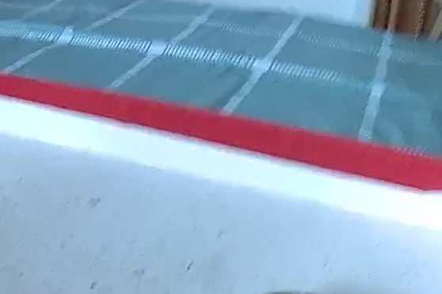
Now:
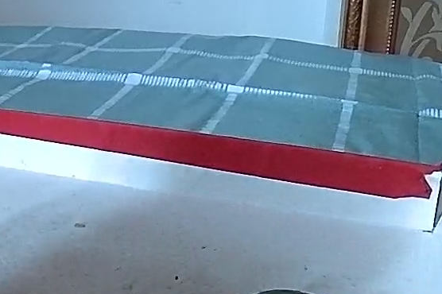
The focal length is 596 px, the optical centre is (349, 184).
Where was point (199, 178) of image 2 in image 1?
[218, 159]
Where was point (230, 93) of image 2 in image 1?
[256, 70]
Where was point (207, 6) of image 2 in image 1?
out of view
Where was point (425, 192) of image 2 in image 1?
out of view
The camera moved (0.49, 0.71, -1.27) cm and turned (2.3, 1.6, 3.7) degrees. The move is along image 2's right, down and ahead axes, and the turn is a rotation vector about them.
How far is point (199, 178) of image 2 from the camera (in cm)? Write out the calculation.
Same point in image 1: (218, 159)
Lens distortion: small
With the camera's turn undone = (218, 159) rotated by (-2.3, -1.6, -3.7) degrees = (200, 192)
Disparity in y = 192 - 178 = 14 px
Pixels from centre = 192 - 184 = 8 px
Depth = (focal length * move down - pixels from centre * move ahead) / disparity = (596 * 0.71 - 8 * (-1.27)) / 14 = (423.16 - (-10.16)) / 14 = 433.32 / 14 = 31.0 cm
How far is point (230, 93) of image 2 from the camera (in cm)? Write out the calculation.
Same point in image 1: (256, 70)
Lens distortion: small
With the camera's turn undone = (256, 70) rotated by (-2.3, -1.6, -3.7) degrees = (233, 101)
Disparity in y = 101 - 93 = 8 px, too small to triangulate
Estimated depth ~ 46.6 cm
